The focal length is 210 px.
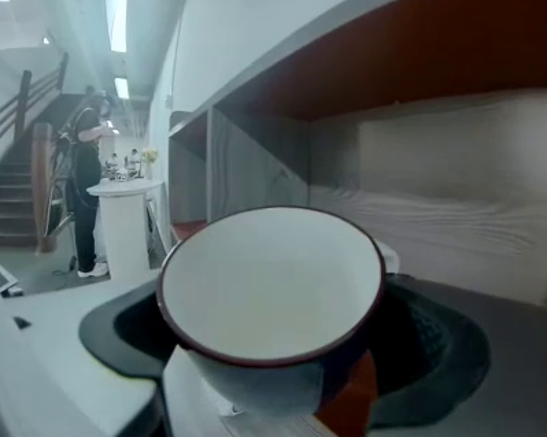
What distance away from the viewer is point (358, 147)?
20.2 centimetres

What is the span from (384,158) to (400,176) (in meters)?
0.024

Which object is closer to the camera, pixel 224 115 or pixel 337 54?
pixel 337 54

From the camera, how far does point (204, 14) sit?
1.975 ft

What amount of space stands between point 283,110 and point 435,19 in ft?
0.548

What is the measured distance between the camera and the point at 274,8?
0.878 ft

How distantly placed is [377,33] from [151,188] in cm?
156.9

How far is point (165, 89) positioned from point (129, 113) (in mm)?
2634

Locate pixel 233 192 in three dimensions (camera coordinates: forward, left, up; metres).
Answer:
(0.211, 0.041, 0.026)

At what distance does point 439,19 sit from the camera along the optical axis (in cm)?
4.5

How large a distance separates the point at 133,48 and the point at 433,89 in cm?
347.1

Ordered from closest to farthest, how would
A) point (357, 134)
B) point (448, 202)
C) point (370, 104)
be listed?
point (448, 202)
point (370, 104)
point (357, 134)

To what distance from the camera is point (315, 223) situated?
0.105m

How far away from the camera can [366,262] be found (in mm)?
85

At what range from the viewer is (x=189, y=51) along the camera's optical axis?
2.616ft

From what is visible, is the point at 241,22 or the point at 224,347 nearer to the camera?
the point at 224,347

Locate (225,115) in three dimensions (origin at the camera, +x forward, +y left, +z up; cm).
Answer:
(18.5, 4.9, 10.1)

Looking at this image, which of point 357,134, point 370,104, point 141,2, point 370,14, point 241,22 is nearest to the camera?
point 370,14

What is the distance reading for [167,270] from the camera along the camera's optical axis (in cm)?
8.9

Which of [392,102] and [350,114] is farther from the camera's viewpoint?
[350,114]

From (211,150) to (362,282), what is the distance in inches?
6.72

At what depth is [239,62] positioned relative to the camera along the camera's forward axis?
0.402 metres

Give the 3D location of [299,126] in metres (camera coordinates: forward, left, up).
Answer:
(0.239, -0.033, 0.114)
